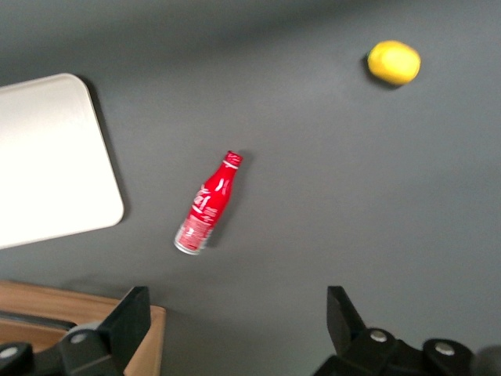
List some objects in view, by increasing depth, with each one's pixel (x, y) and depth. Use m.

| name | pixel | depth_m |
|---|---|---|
| yellow lemon | [396, 63] | 0.448 |
| red bottle | [210, 201] | 0.481 |
| white tray | [57, 178] | 0.525 |
| brown wooden box | [79, 309] | 0.530 |

